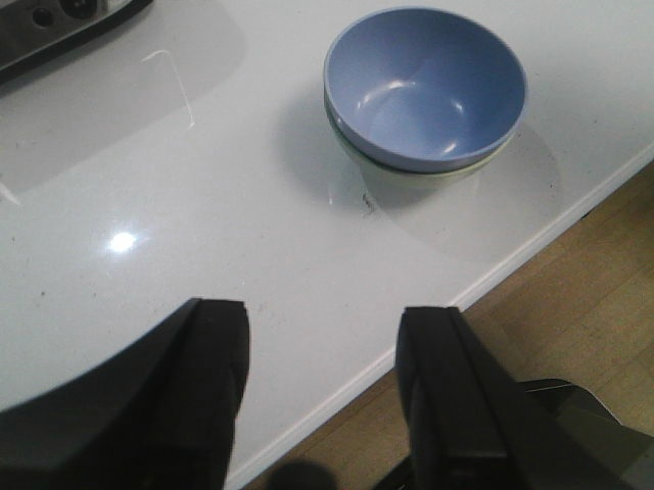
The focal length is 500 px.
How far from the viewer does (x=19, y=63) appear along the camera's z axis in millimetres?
403

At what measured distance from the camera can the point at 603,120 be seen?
1.294ft

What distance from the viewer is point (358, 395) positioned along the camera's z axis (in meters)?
0.324

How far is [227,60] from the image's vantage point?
1.415 feet

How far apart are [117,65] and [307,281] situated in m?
0.256

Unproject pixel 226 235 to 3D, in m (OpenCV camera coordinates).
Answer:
(-0.073, 0.009, 0.360)

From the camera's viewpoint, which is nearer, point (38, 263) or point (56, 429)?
point (56, 429)

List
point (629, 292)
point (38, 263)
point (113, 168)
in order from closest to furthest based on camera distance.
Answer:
point (38, 263) → point (113, 168) → point (629, 292)

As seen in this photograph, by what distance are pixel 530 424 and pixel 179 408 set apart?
0.179 feet

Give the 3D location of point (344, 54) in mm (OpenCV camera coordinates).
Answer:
(12, -117, 349)

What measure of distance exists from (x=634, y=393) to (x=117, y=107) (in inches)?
43.39

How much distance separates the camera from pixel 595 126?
39.3 cm

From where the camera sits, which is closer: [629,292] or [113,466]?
[113,466]

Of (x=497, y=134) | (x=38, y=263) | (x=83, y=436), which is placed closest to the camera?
(x=83, y=436)

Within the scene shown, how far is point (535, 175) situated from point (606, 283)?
2.966ft

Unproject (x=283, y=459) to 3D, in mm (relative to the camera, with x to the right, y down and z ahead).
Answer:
(-27, 143, 304)

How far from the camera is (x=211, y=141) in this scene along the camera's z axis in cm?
39.5

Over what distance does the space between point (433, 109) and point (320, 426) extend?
0.782ft

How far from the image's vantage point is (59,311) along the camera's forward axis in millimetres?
339

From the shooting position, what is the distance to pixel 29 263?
1.162 ft

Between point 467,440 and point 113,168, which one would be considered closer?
point 467,440

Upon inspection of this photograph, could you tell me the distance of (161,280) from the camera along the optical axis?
0.347 metres

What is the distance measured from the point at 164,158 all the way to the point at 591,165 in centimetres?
32.4
